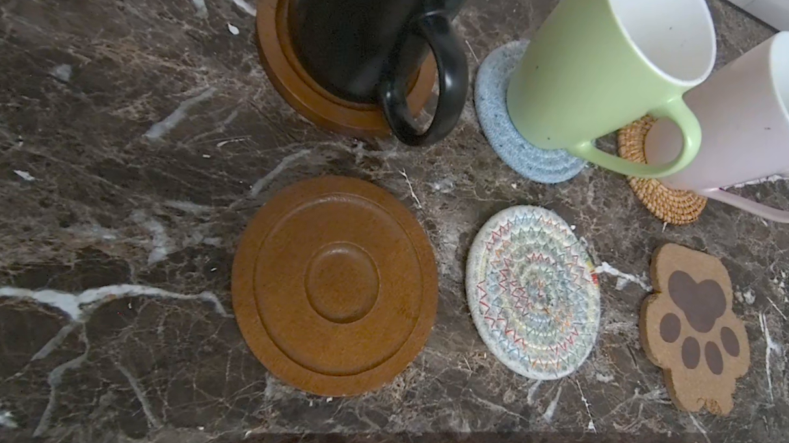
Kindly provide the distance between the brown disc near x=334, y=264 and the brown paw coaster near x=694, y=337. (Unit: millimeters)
283 millimeters

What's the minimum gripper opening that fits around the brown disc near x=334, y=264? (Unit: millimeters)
107 millimeters

